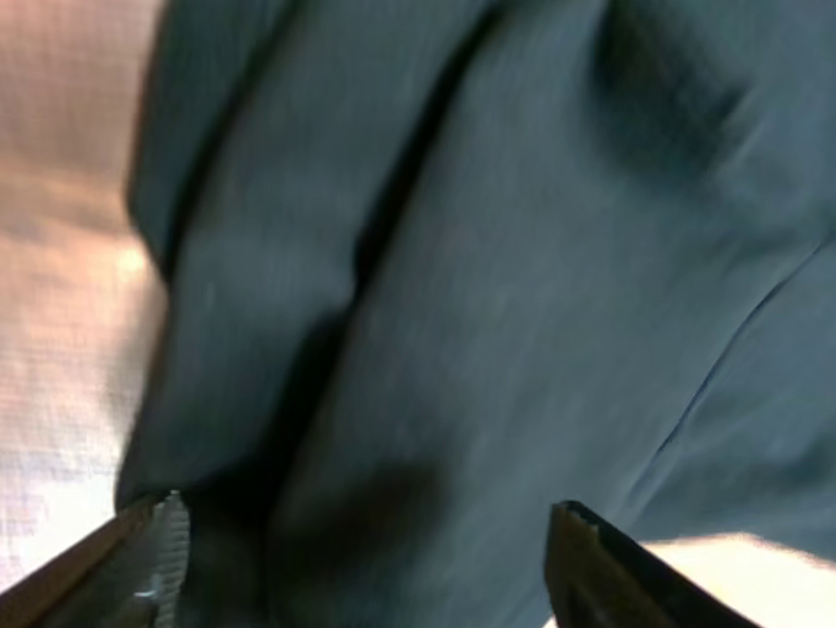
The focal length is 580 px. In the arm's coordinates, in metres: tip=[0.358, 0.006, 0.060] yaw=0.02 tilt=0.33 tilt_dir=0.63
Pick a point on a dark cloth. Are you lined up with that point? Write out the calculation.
Dark cloth: at (535, 226)
Spot straight below the gripper: (326, 433)
Gap right in the image ≈ 0.050 m
Gap up in the image ≈ 0.044 m
Image right, in the arm's axes = (cos(yaw), sin(yaw)) = (cos(0.02), sin(0.02)) = (1.000, 0.020)
Image up, in the arm's axes = (-sin(yaw), cos(yaw)) = (-0.020, 1.000)
Move = gap right * image right + gap up * image up = 0.050 * (1.000, 0.020) + 0.044 * (-0.020, 1.000) = (0.049, 0.045) m
Target = tip + move = (0.358, 0.006) + (0.049, 0.045) = (0.407, 0.051) m
Distance to move = sqrt(0.049^2 + 0.045^2) = 0.067 m
Lined up (within 0.02 m)? 0.067 >= 0.02, so no
